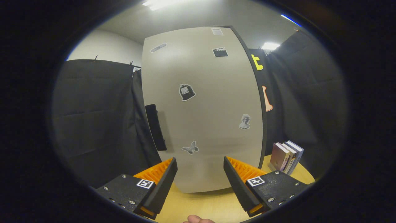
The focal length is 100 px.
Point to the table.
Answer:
(210, 207)

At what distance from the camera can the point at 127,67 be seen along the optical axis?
2.977 feet

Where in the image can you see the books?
(286, 156)

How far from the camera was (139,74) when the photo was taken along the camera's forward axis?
40.57 inches

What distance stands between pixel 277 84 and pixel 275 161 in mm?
877

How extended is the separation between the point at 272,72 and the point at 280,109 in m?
0.47

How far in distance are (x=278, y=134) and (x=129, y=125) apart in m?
1.52

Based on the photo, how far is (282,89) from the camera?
2.497 feet

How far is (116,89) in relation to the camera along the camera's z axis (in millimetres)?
777

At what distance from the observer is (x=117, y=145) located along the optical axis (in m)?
0.66

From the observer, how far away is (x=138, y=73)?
1027 millimetres

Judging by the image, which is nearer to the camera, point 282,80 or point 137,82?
point 282,80

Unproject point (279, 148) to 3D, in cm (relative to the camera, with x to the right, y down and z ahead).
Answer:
(40.6, 19.4, 38.5)

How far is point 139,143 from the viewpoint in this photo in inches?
33.83

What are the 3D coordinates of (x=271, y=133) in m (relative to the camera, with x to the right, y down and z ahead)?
(0.687, 0.191, 0.802)

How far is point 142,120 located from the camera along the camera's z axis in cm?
89.9

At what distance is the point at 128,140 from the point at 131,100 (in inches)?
20.00
